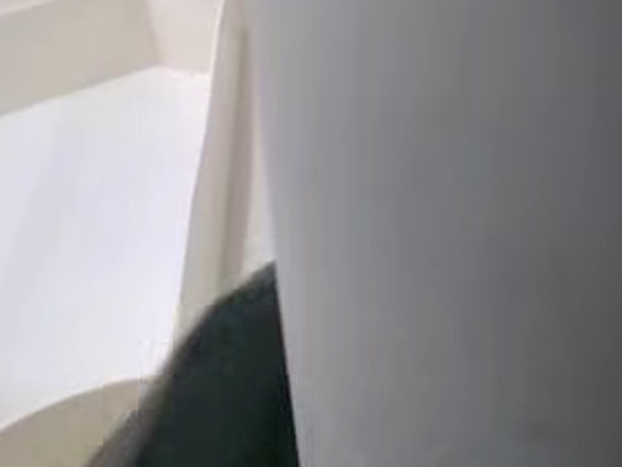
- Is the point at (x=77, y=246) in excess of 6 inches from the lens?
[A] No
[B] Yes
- [B]
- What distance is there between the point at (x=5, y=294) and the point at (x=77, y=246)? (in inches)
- 0.9 inches
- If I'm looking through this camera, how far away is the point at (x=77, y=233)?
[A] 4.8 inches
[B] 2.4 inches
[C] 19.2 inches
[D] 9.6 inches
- [D]
